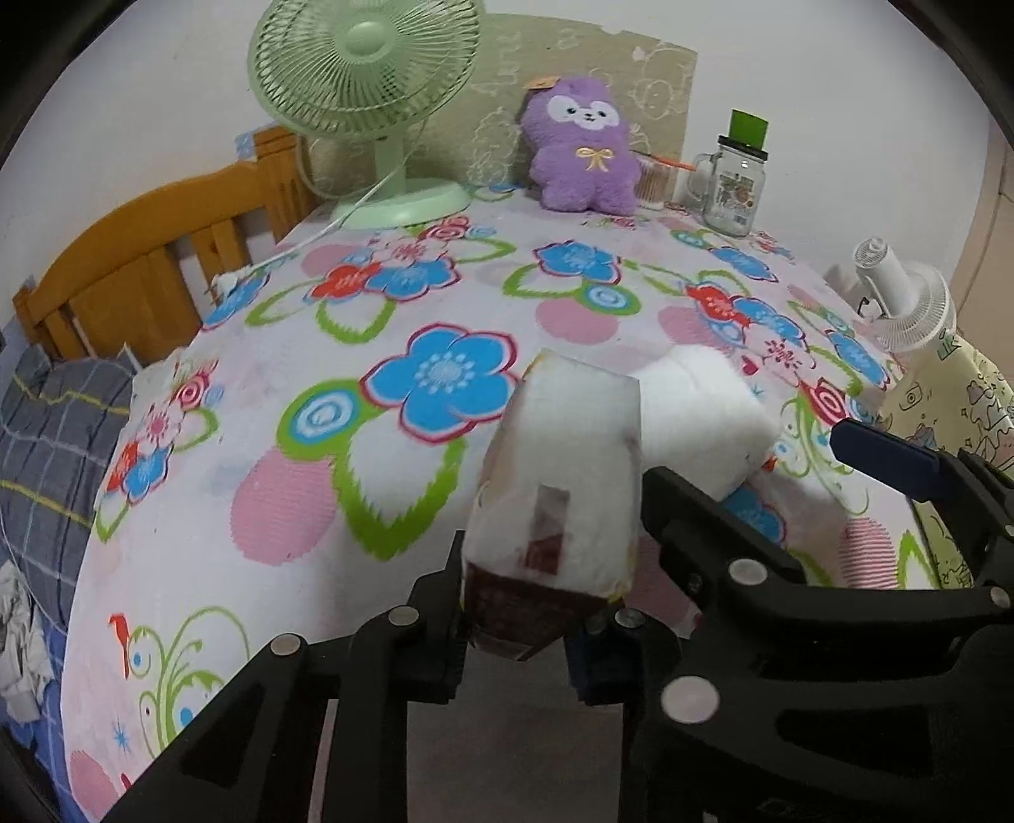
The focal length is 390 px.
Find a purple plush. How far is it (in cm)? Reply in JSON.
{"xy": [586, 164], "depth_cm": 35.8}
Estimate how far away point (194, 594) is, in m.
0.115
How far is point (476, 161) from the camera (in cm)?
45.5
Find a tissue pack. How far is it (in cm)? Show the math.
Position in the image: (551, 535)
Edges: (478, 492), (637, 531)
Size in the image = sqrt((637 - 478)^2 + (531 - 492)^2) = 164 px
Actual size: about 2.4 cm
Distance = focal length * actual size / size in the image = 390 * 2.4 / 164 = 5.7 cm
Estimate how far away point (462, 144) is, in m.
0.431
